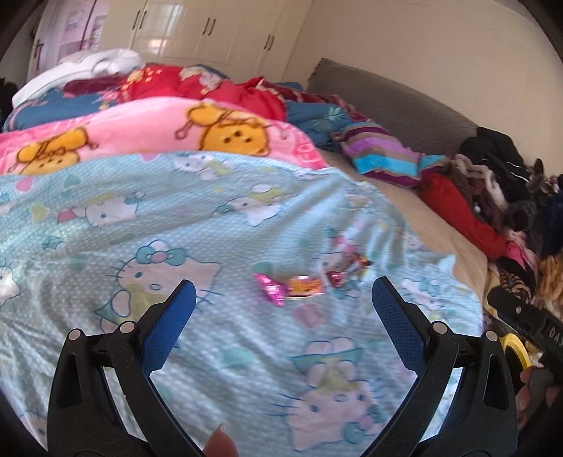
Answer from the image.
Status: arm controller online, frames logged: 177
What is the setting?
It is a bedroom, with the camera looking across a bed.
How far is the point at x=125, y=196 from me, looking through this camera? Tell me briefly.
Along the camera's viewing axis, the point at x=125, y=196 is 226 mm out.
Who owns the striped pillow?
The photo can't show who owns the striped pillow.
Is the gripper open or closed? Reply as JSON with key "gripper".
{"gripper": "open"}
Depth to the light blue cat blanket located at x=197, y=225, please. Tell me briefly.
From the lens, the light blue cat blanket located at x=197, y=225 is about 229 mm away.
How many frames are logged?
177 frames
